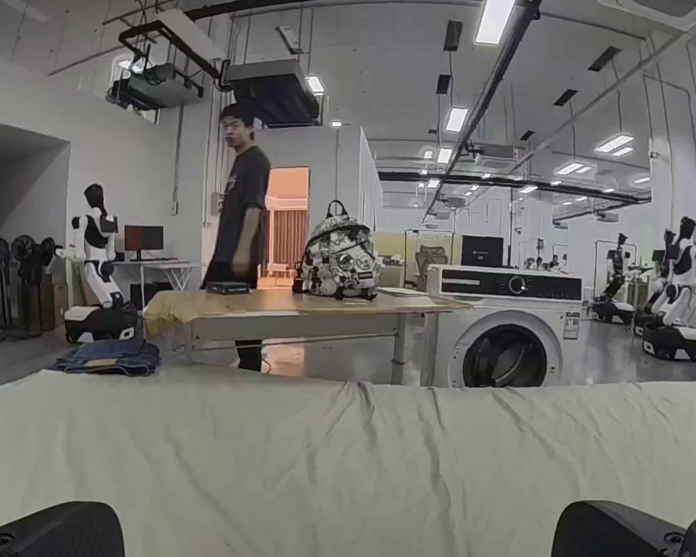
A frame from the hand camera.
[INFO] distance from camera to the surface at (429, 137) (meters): 8.37
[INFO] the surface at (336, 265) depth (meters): 1.29
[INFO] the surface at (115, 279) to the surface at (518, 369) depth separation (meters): 3.48
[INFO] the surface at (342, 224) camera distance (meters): 1.34
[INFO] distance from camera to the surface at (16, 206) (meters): 4.13
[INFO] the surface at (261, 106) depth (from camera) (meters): 5.61
